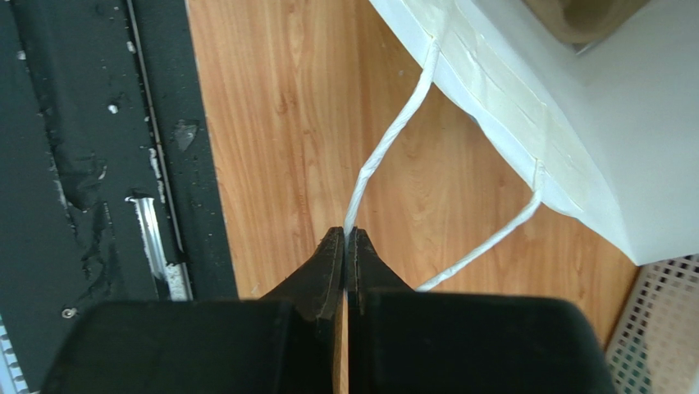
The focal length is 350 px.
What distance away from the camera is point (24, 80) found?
223 millimetres

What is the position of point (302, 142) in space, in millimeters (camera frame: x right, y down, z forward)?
(-35, -42, 286)

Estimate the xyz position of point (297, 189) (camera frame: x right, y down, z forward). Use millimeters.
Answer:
(-39, -4, 291)

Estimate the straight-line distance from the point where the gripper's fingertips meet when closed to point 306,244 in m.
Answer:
0.16

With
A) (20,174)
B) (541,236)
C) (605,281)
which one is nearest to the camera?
(20,174)

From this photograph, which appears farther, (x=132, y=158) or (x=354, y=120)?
(x=354, y=120)

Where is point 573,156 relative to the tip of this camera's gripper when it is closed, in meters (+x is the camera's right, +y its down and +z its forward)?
(0.116, -0.037, 0.028)

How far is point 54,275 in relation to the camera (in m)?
0.24

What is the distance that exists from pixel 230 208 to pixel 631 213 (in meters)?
0.26

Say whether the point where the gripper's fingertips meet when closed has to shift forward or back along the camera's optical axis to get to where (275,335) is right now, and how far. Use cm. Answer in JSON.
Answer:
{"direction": "back", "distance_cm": 11.7}

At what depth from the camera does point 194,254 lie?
0.919 feet

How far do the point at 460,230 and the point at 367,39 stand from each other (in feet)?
0.64

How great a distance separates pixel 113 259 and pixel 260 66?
0.18 m

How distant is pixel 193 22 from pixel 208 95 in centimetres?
5.1

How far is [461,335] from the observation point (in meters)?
0.03

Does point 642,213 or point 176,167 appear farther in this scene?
point 176,167

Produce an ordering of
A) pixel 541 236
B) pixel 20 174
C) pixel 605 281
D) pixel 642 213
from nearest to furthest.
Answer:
pixel 642 213 < pixel 20 174 < pixel 541 236 < pixel 605 281

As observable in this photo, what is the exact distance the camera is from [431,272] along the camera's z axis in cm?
34.1

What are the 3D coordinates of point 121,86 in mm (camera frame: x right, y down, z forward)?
(-155, -75, 243)

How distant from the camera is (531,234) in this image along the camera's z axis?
0.37m

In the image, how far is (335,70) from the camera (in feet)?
0.93

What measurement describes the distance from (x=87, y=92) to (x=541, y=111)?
0.28m

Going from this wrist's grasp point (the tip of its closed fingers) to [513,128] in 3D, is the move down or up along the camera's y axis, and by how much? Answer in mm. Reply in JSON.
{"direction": "up", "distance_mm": 46}

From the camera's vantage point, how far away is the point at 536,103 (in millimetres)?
171

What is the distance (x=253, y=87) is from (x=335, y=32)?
0.08 m

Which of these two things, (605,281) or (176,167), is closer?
(176,167)

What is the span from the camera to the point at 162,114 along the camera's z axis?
0.26m
